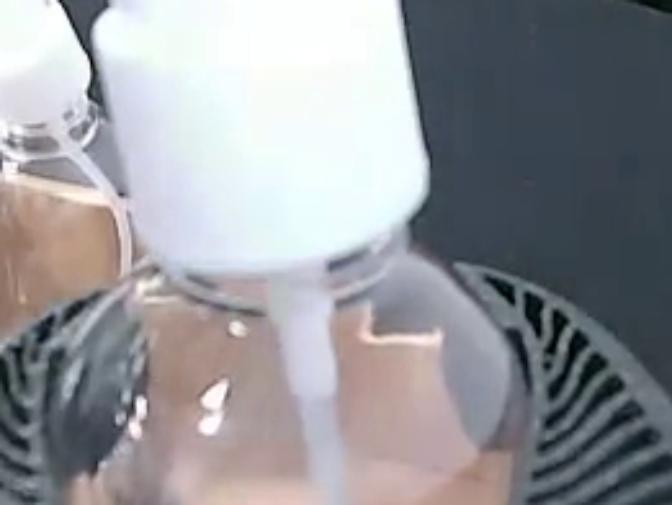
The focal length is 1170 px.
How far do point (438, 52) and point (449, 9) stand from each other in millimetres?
27

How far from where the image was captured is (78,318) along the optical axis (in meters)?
0.114

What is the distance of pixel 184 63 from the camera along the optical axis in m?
0.090

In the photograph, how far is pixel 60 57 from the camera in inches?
8.65

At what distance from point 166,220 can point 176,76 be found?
13 millimetres

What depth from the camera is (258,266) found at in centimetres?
9.6

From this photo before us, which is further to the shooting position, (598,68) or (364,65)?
(598,68)

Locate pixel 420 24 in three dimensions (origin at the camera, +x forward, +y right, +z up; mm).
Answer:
(423, 31, 84)

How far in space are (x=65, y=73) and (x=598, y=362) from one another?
0.142 m

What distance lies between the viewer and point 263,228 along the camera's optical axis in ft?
0.310

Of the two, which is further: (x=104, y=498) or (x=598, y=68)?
(x=598, y=68)

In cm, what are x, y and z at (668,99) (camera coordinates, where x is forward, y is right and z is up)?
(40.2, 11.6, 5.3)

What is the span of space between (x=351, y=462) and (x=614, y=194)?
0.281m

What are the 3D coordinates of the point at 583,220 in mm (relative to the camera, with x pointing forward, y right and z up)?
(360, 76, 10)

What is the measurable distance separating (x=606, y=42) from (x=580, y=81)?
27mm

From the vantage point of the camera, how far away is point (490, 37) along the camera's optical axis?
0.420 m

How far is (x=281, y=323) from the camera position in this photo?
0.333ft

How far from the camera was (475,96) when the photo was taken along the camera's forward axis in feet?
1.302

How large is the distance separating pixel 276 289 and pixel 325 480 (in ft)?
0.056

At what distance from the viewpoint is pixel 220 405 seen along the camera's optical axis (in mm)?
103
